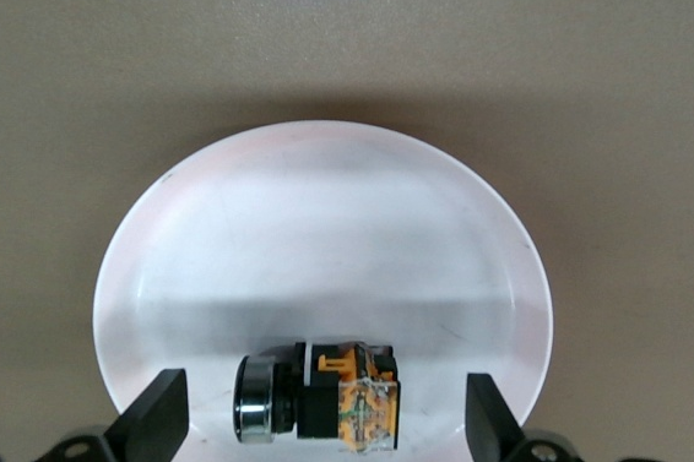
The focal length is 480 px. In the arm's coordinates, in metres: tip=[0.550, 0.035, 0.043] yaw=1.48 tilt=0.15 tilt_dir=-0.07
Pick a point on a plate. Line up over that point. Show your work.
Plate: pixel (298, 231)
Going straight down, the gripper lands at: (336, 320)
Error right in the image ~ -0.015 m
Error up in the image ~ 0.042 m
Image right, in the arm's axes = (cos(yaw), sin(yaw)) = (cos(1.48), sin(1.48)) = (0.091, 0.996)
Image up, in the arm's axes = (-sin(yaw), cos(yaw)) = (-0.996, 0.091)
Move = error right * image right + error up * image up = -0.015 * (0.091, 0.996) + 0.042 * (-0.996, 0.091) = (-0.043, -0.011) m
New position = tip + move = (0.550, 0.035) + (-0.043, -0.011) = (0.507, 0.024) m
Length of the move = sqrt((-0.043)**2 + (-0.011)**2) = 0.044 m
Lined up to begin with (within 0.02 m)? 0.044 >= 0.02, so no
